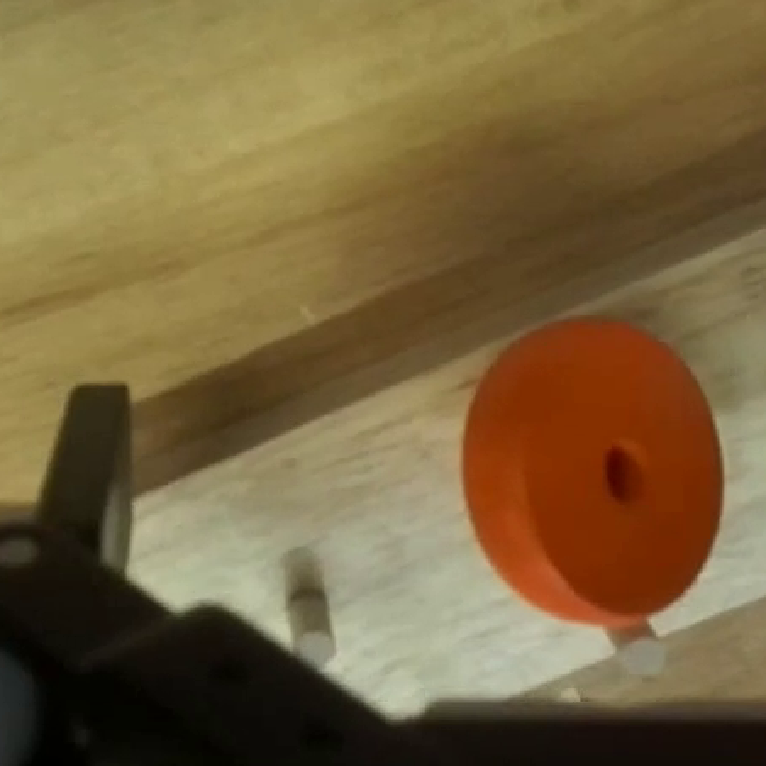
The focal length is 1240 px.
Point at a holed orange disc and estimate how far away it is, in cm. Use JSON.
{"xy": [595, 487], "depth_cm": 14.7}
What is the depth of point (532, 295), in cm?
18.0
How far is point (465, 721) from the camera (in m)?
0.096
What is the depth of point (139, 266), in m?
0.178
